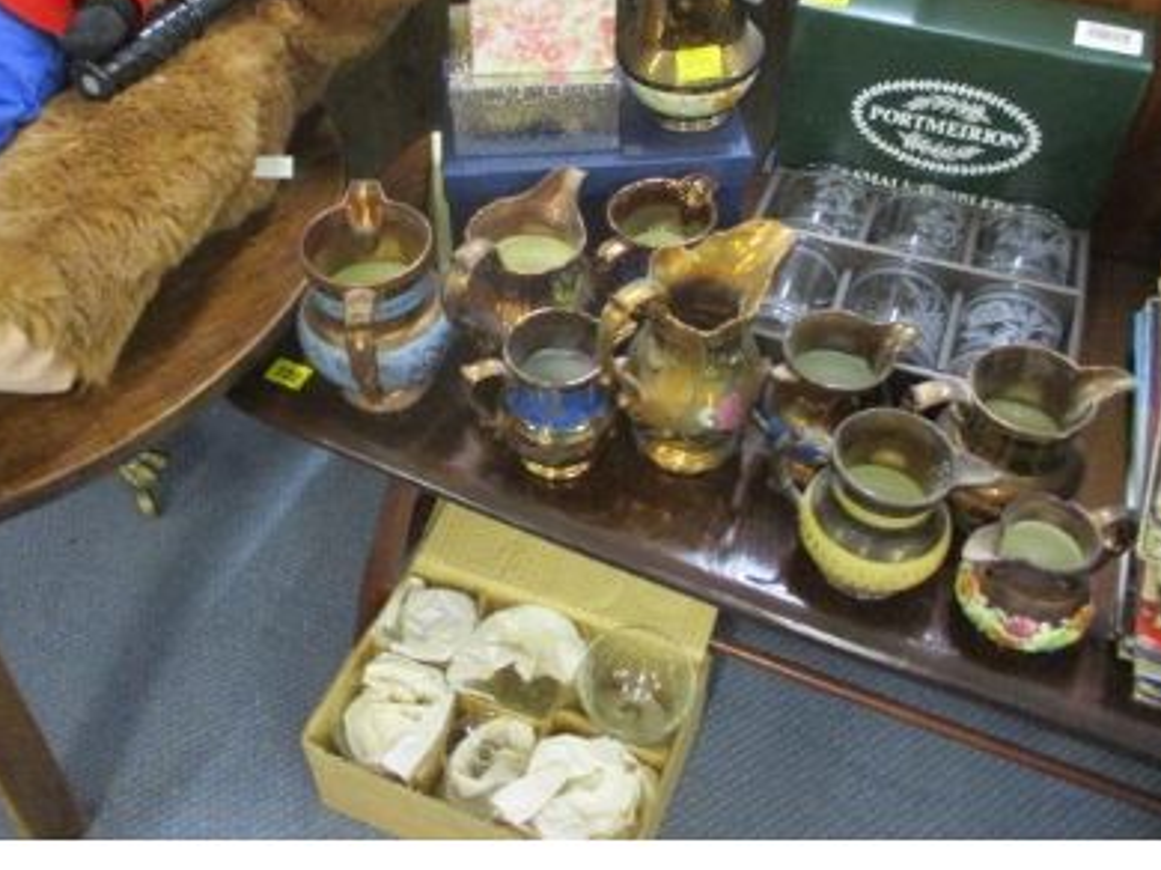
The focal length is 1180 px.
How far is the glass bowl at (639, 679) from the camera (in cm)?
118.5
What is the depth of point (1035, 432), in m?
0.833
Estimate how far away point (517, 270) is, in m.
0.946
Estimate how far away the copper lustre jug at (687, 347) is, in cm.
85.9
